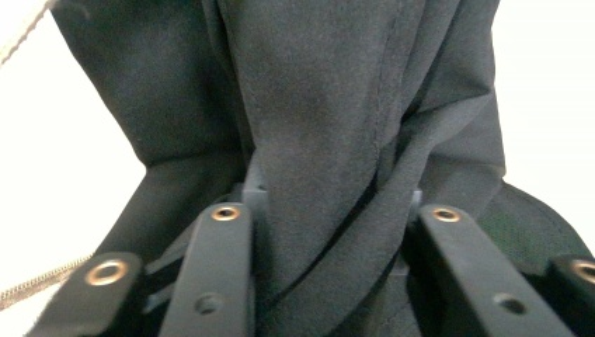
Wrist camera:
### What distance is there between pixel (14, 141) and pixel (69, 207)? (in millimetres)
My estimate is 38 mm.

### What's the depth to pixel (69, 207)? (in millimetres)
Pixel (69, 207) sits about 126 mm away.

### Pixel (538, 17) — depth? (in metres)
0.213 m from the camera.

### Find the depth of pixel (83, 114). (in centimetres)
13.8 cm from the camera.

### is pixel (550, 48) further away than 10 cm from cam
Yes.

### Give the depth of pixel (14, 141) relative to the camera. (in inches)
I'd estimate 5.1 in.

